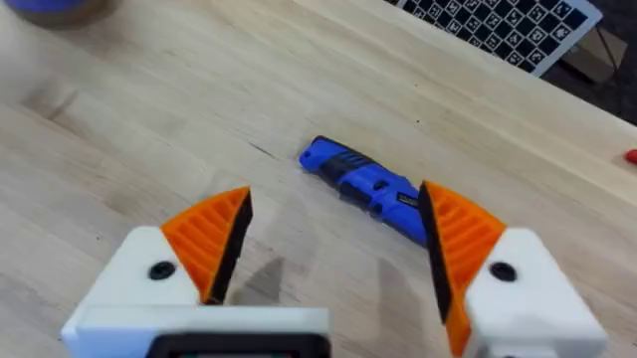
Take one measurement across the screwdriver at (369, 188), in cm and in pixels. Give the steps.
Physical size ≈ 5.0 cm
Endpoints: (359, 206), (383, 167)
Size in pixels = √((383 - 359)² + (206 - 167)²) = 46 px
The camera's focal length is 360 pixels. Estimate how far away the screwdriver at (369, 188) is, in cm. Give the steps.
Distance = focal length × physical size / size in pixels = 360 × 5.0 / 46 = 39.1 cm
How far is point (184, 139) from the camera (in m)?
0.411
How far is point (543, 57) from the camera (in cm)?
128.5
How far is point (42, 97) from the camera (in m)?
0.407
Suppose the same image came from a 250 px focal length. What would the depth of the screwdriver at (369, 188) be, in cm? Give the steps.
Distance = focal length × physical size / size in pixels = 250 × 5.0 / 46 = 27.2 cm
